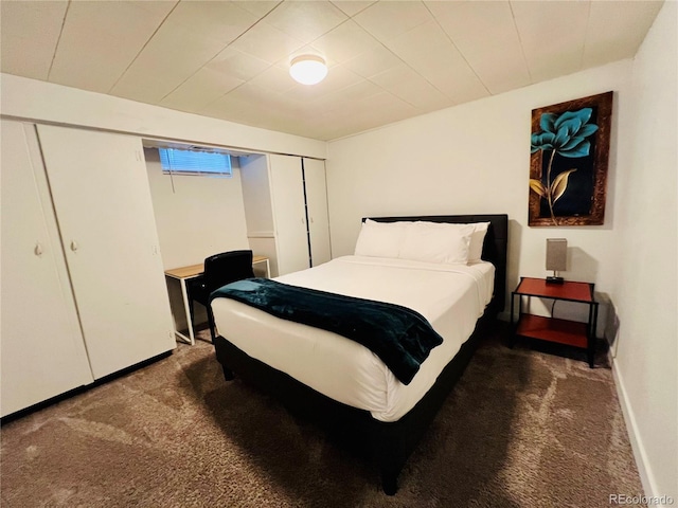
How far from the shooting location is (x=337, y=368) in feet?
3.99

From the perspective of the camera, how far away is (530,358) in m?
2.18

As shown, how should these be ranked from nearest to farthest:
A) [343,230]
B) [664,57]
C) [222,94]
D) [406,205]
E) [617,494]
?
[617,494], [664,57], [222,94], [406,205], [343,230]

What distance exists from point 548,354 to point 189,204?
3.88 meters

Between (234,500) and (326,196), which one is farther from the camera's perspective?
(326,196)

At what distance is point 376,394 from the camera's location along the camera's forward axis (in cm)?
113

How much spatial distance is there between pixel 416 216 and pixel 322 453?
2.59 m

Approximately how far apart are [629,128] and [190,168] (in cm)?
404

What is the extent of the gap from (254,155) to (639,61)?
3.47 meters

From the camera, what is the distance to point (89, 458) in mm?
1527

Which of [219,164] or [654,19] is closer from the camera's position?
[654,19]

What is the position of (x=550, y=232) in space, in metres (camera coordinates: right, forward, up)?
(1.93, 2.48, 0.20)

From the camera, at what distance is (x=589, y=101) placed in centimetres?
217

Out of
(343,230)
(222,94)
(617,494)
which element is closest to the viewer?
(617,494)

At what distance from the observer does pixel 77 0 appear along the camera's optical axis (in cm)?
124

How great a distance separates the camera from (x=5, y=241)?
1.80 metres

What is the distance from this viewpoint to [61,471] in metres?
1.46

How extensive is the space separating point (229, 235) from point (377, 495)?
3227 millimetres

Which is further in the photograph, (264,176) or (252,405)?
(264,176)

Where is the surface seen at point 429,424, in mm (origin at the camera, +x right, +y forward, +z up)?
(509, 1527, -962)

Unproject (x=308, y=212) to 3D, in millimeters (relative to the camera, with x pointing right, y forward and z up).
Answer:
(-441, 3963, 611)

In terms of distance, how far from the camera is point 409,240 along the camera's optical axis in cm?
276

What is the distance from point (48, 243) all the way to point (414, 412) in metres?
2.67
